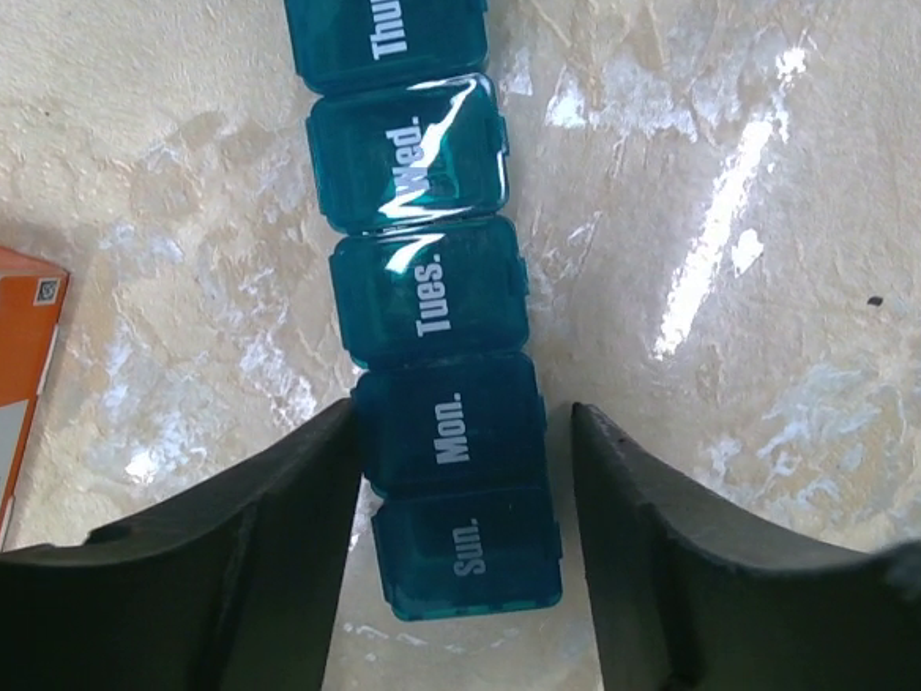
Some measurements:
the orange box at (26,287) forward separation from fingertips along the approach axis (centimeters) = 2.1
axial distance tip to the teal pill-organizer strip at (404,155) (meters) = 0.028
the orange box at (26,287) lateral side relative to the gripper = left
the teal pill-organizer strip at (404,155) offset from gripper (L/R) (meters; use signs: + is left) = 0.011
